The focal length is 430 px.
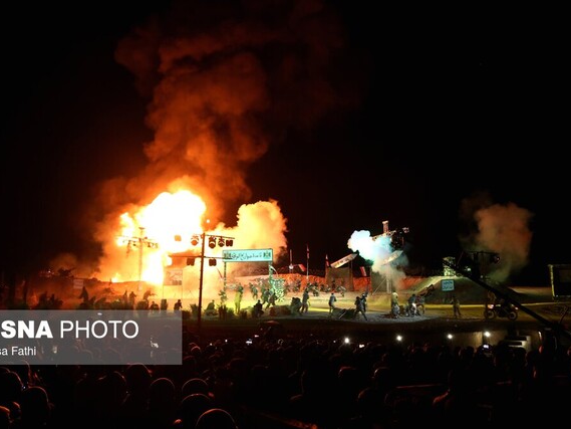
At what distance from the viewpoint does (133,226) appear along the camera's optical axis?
60.4 metres

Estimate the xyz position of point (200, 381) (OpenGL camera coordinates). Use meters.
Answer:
(-1.28, -2.50, -6.50)

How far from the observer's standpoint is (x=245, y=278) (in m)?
51.7

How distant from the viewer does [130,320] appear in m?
24.5

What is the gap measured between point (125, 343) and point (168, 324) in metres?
5.86

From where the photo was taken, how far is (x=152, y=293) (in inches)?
1650

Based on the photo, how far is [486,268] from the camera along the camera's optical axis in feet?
155

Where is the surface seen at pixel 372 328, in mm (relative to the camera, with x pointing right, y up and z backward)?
(4809, -6258, -24059)

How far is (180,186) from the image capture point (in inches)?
2442

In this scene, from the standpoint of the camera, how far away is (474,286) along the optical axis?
41.0 metres

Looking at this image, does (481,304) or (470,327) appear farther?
(481,304)

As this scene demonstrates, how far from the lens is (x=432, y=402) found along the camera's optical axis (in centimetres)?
546

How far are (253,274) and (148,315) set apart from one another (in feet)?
84.1

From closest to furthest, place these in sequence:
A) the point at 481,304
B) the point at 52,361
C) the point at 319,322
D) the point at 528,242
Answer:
the point at 52,361
the point at 319,322
the point at 481,304
the point at 528,242

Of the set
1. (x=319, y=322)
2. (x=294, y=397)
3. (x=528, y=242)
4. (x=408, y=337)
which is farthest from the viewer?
(x=528, y=242)

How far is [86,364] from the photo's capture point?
10396 millimetres

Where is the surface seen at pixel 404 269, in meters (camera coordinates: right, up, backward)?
(13.74, -6.37, -50.31)

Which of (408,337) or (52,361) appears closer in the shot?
(52,361)

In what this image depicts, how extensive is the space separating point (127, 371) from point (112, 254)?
61.1 meters

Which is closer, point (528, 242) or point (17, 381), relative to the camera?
point (17, 381)

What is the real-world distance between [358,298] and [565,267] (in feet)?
52.6

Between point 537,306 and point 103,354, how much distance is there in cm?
3068

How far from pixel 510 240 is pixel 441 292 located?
51.5 feet
